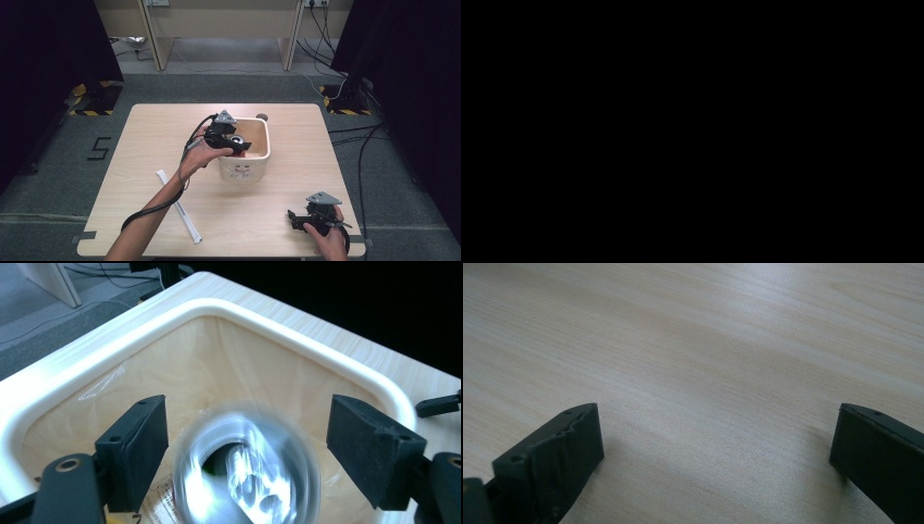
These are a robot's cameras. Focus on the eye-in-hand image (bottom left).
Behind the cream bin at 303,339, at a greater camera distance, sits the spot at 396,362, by 20.9 cm.
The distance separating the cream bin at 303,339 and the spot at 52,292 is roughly 188.8 cm.
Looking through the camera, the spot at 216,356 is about 20.0 cm away.
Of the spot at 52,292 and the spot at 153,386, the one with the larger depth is the spot at 52,292.
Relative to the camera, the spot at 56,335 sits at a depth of 129.7 cm.
